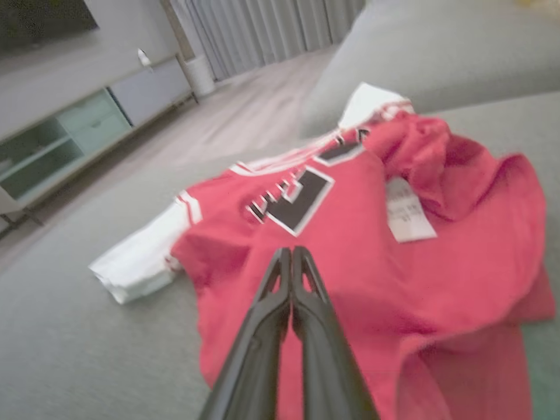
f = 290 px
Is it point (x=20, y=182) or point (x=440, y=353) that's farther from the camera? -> Point (x=20, y=182).
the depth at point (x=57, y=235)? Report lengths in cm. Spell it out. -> Forty-five centimetres.
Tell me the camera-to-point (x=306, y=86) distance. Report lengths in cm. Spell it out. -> Two hundred twenty centimetres.
